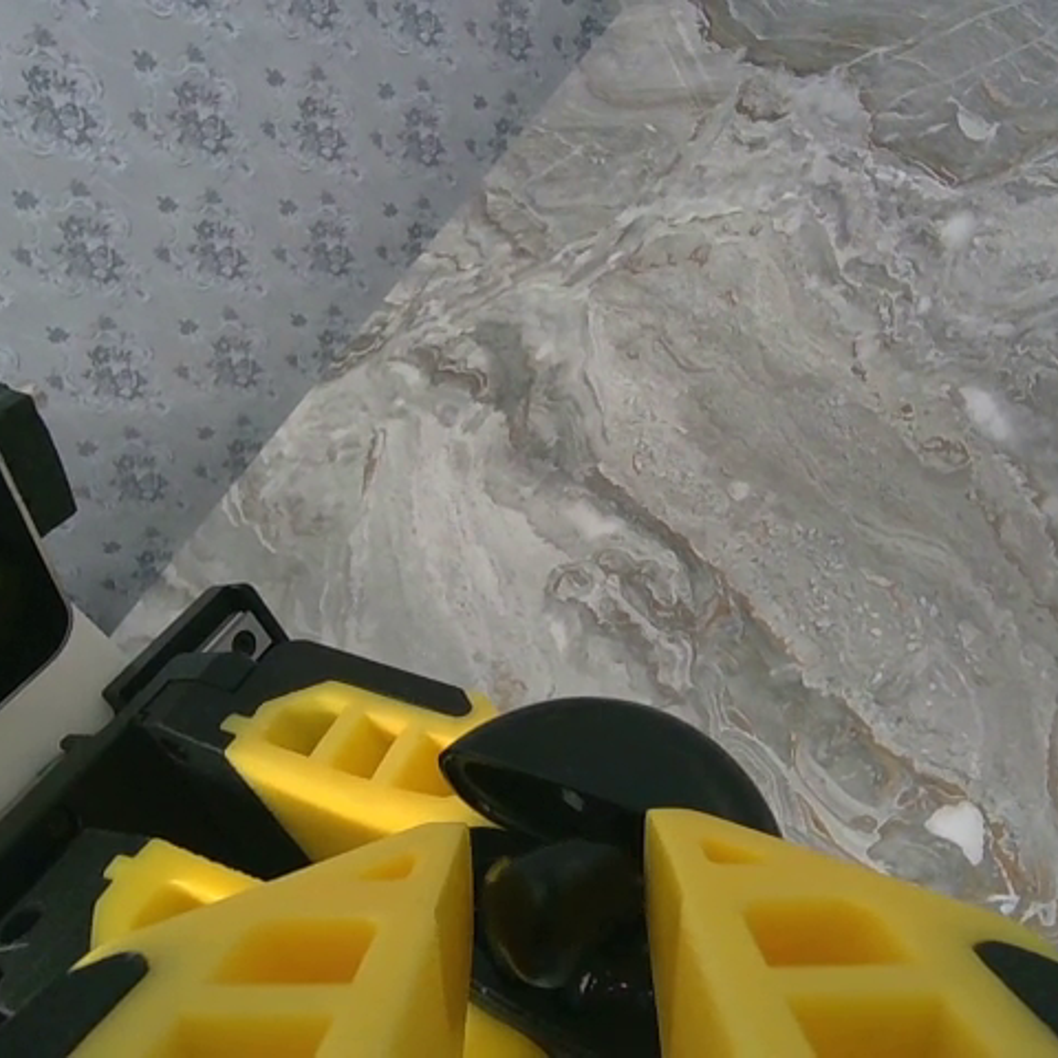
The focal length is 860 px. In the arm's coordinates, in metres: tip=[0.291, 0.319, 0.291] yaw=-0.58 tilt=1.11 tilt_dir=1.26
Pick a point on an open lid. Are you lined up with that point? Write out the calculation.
Open lid: at (600, 772)
Going straight down, the gripper lands at: (562, 857)
Gap right in the picture ≈ 0.003 m
Gap up in the picture ≈ 0.010 m
Picture right, in the arm's axes = (cos(yaw), sin(yaw)) = (cos(-0.58), sin(-0.58)) = (0.836, -0.548)
Picture up, in the arm's axes = (-sin(yaw), cos(yaw)) = (0.548, 0.836)
Move = gap right × picture right + gap up × picture up = 0.003 × (0.836, -0.548) + 0.010 × (0.548, 0.836) = (0.008, 0.007) m
Target = tip + move = (0.291, 0.319) + (0.008, 0.007) = (0.299, 0.326) m
Distance to move = √(0.008² + 0.007²) = 0.011 m
Lined up (within 0.02 m)? 0.011 < 0.02, so yes
